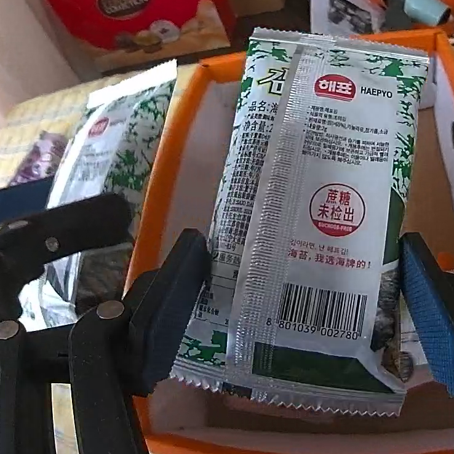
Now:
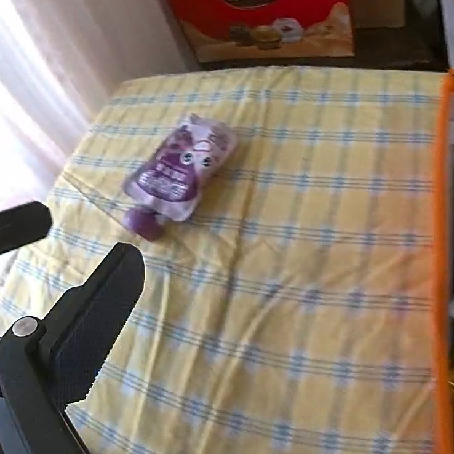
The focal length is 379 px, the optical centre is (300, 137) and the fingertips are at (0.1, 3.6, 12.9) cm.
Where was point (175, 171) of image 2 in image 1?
[29, 181]
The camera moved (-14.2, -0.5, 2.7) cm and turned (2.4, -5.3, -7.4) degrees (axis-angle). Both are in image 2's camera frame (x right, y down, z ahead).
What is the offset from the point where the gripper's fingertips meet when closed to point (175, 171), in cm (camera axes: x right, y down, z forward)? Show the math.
Match in image 1: (29, 181)
Lens distortion: too large to triangulate
Depth by eye ≈ 30.4 cm
Right of the camera ≈ -10.5 cm
Down from the camera ≈ 2.8 cm
From the fingertips = (right, down, depth) − fingertips = (-10.5, 2.8, 30.4) − (0.1, 3.6, 12.9) = (-10.6, -0.8, 17.5) cm
Between the fingers? no
